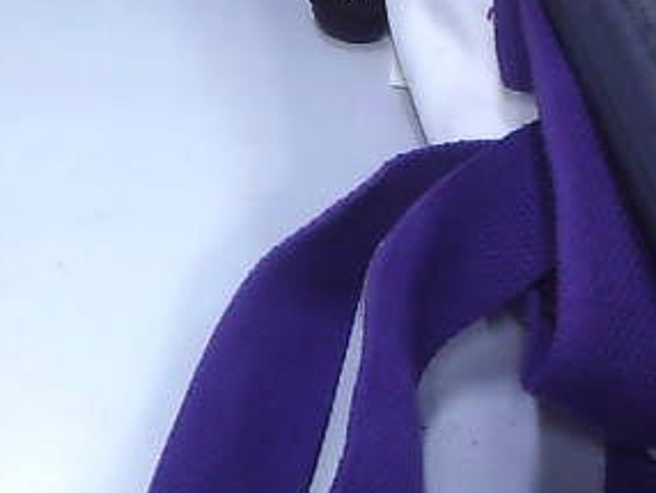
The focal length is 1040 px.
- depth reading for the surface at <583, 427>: 259 mm.
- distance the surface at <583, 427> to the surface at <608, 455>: 9 mm.
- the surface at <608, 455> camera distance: 253 mm.
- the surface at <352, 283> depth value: 261 mm.
